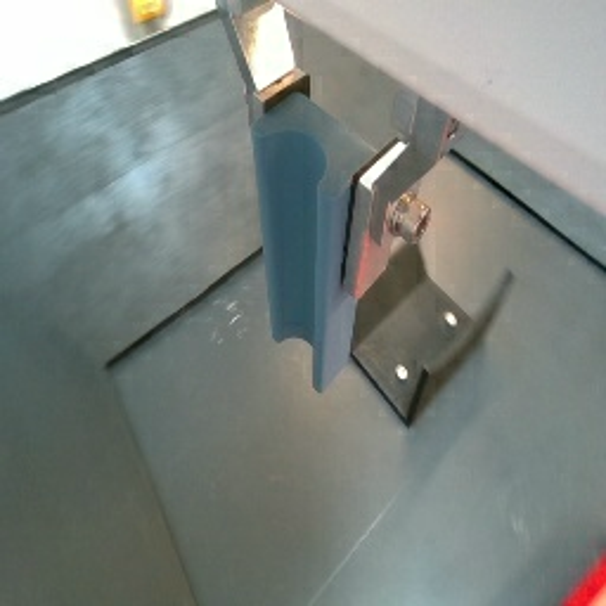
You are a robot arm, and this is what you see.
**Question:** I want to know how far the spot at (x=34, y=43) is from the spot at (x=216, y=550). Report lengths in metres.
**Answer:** 0.444m

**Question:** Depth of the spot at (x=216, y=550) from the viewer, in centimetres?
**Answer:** 29.8cm

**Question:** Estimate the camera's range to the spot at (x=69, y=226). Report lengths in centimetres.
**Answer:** 35.9cm

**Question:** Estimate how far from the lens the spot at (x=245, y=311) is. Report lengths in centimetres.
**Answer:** 41.2cm

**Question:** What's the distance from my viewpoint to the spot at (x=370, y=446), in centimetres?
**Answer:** 33.6cm

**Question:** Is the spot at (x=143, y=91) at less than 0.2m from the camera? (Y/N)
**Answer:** N

